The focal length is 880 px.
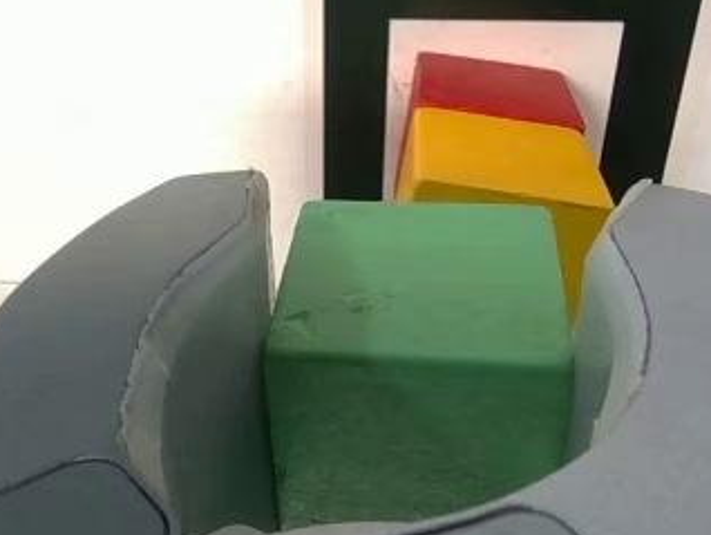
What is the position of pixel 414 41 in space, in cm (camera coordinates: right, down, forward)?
(1.6, -6.2, 24.1)

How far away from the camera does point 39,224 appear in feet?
0.911

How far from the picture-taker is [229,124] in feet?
0.841

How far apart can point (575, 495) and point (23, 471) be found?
1.76 inches

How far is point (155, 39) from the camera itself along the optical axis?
24.3 centimetres

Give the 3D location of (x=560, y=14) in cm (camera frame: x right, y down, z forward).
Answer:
(5.3, -6.7, 23.6)

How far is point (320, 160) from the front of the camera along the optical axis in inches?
10.28

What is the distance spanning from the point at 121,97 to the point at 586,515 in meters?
0.219

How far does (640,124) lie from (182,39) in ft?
0.428

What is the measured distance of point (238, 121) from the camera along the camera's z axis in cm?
25.6

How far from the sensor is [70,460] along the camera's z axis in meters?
0.073

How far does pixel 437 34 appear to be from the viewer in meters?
0.240

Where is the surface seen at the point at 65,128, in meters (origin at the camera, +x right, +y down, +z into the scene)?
(-0.089, -0.042, 0.259)

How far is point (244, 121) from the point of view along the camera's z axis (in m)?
0.256

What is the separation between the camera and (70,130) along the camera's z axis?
260 mm
